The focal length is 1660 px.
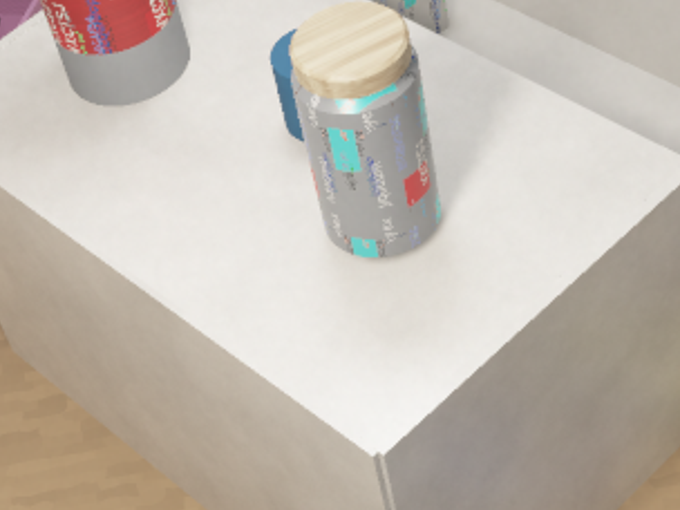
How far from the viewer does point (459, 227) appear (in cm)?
86.8

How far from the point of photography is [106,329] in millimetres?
968

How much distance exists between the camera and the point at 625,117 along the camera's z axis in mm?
1060

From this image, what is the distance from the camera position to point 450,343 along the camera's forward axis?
0.82 meters

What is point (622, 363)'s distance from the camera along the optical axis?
917mm

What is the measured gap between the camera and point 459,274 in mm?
846

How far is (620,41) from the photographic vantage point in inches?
42.72

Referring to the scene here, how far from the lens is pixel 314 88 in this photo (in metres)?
0.78

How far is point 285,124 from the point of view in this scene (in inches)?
37.14
